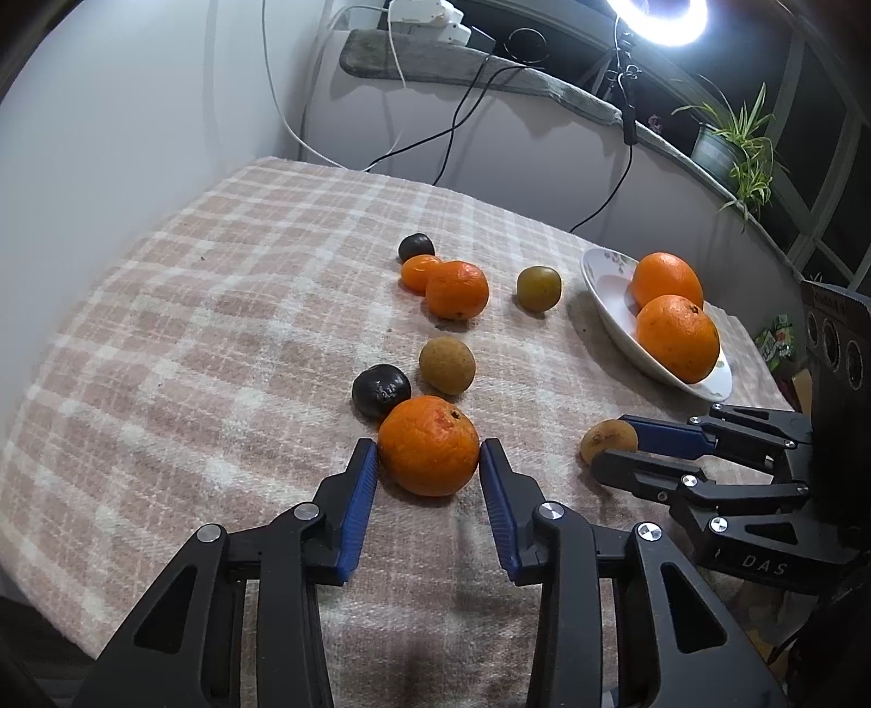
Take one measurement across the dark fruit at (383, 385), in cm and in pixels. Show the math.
True span ≈ 2.5 cm
Edges: (356, 407), (402, 372)
Span in pixels = √((402 − 356)² + (407 − 372)²) = 58 px
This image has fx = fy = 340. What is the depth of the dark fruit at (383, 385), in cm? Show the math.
Distance from the camera = focal length × true span ÷ span in pixels = 340 × 2.5 ÷ 58 = 14.7 cm
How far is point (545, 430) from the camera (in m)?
0.161
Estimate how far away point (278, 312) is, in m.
0.166
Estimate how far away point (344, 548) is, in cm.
7.0
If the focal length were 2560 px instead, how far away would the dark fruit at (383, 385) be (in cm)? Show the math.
Distance from the camera = focal length × true span ÷ span in pixels = 2560 × 2.5 ÷ 58 = 110.3 cm
